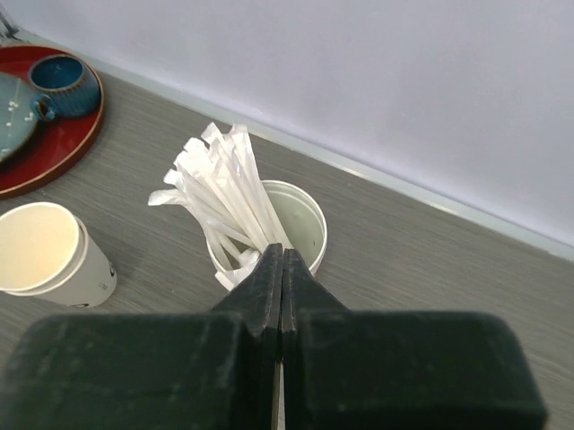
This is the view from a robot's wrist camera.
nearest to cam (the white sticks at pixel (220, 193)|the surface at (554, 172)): the white sticks at pixel (220, 193)
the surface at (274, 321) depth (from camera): 2.9 inches
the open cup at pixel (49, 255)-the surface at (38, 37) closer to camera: the open cup at pixel (49, 255)
